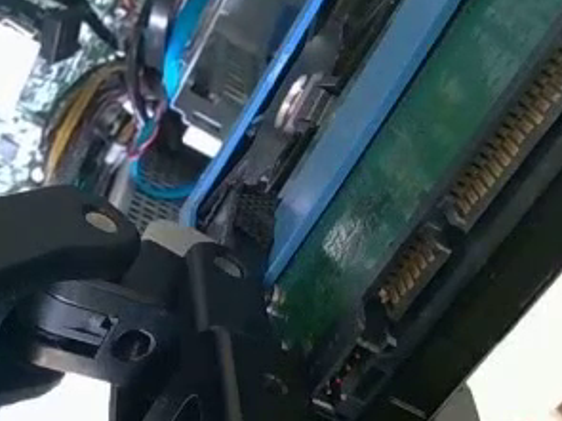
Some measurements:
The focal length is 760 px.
Say how far the surface at (513, 395) is from the surface at (547, 48). A rough figure will do. Reply in plain English.

It comes to 0.49 m.

Guess how far the surface at (513, 395) is from the lens. A rough figure will do. Reply in plain English.

The surface at (513, 395) sits about 0.54 m away.

What distance is there between the surface at (423, 294) and the surface at (235, 79)? A rough figure will do. Reply in plain English.

~0.19 m

